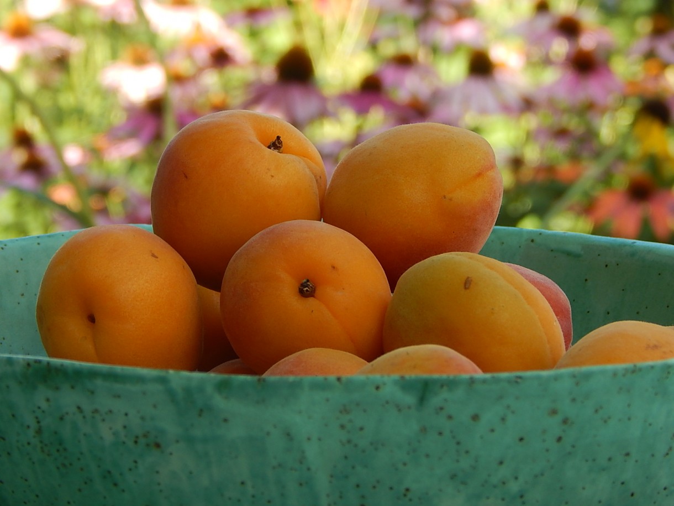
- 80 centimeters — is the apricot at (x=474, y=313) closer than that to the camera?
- yep
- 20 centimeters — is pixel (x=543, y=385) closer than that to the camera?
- nope
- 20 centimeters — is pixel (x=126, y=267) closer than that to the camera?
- nope
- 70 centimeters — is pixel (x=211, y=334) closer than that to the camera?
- yep
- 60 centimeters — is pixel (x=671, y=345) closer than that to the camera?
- yep
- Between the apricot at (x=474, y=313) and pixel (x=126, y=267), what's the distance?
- The distance is about 102 millimeters.
